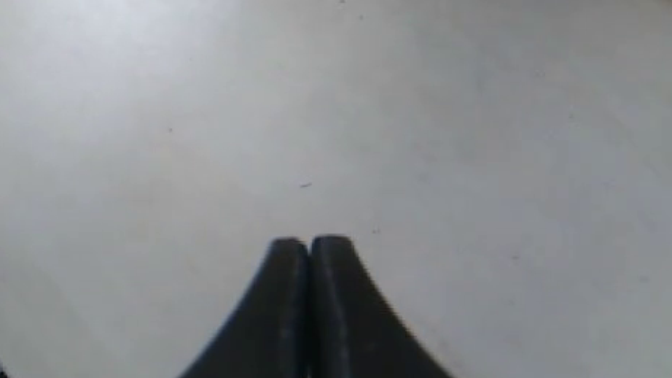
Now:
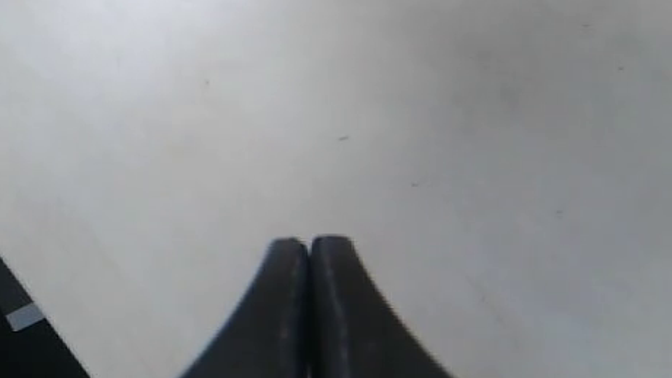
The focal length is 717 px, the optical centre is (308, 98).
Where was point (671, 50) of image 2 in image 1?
[620, 96]
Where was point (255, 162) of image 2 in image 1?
[219, 209]
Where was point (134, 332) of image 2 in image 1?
out of view
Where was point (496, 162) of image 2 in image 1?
[455, 207]
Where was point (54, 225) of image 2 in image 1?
[14, 275]
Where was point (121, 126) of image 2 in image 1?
[84, 173]
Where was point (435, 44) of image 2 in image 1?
[395, 90]
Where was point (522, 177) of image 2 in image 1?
[481, 221]
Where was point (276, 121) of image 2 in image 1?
[239, 167]
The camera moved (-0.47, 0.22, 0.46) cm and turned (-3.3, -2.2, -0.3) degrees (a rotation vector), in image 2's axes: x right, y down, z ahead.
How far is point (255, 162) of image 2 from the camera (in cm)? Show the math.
Same point in image 1: (219, 209)
Lens distortion: small
Without the rotation = (219, 209) rotated by (3.3, 2.2, 0.3) degrees = (247, 166)
Parallax in x = 247 − 255 = -8 px, too small to triangulate
Estimated depth ≈ 34.8 cm
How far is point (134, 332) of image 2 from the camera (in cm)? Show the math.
Same point in image 1: out of view, so can't triangulate
Estimated depth ≈ 34.3 cm
